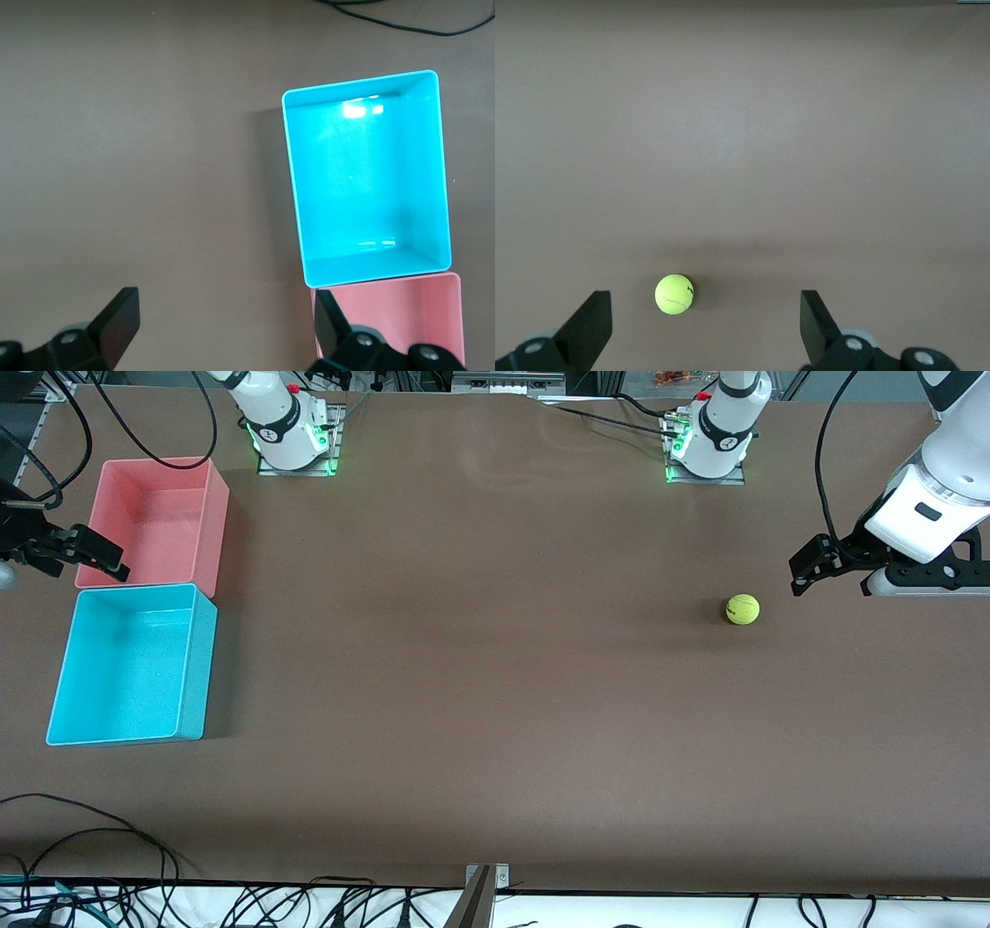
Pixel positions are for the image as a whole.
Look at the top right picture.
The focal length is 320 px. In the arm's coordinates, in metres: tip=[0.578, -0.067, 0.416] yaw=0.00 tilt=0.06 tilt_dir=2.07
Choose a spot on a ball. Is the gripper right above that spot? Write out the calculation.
Ball: at (675, 294)
Going straight down, the gripper lands at: (728, 202)
Error right in the picture ≈ -0.088 m
Error up in the picture ≈ -0.143 m
Picture right, in the arm's axes = (cos(yaw), sin(yaw)) = (cos(0.00), sin(0.00)) = (1.000, 0.000)
Picture up, in the arm's axes = (-sin(yaw), cos(yaw)) = (0.000, 1.000)
Move = error right × picture right + error up × picture up = -0.088 × (1.000, 0.000) + (-0.143) × (0.000, 1.000) = (-0.088, -0.143) m
New position = tip + move = (0.578, -0.067) + (-0.088, -0.143) = (0.490, -0.210) m
Distance to move = √((-0.088)² + (-0.143)²) = 0.168 m
Lined up (within 0.02 m)? 0.168 ≥ 0.02, so no
